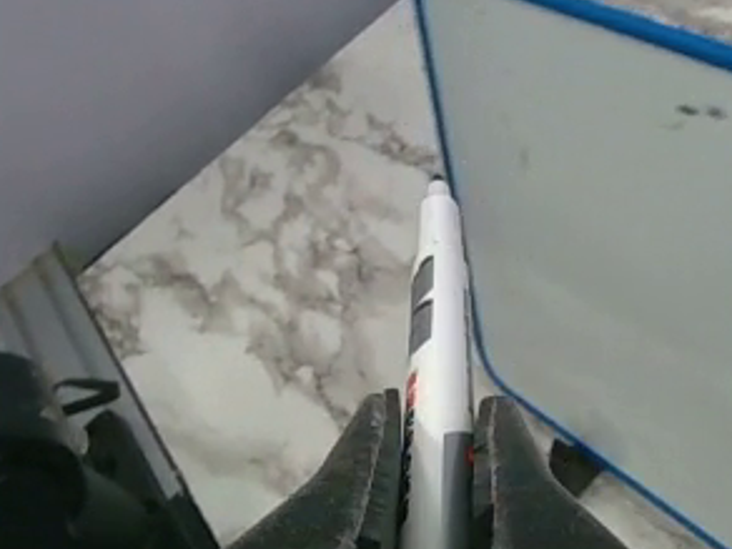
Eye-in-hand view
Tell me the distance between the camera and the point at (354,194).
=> 0.630 m
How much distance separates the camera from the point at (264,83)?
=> 0.769 m
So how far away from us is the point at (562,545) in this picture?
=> 0.092 m
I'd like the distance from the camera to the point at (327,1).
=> 0.755 m
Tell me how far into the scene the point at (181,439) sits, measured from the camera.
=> 0.580 m
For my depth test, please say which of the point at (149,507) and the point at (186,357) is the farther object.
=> the point at (186,357)
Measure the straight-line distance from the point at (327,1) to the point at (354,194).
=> 0.201 m
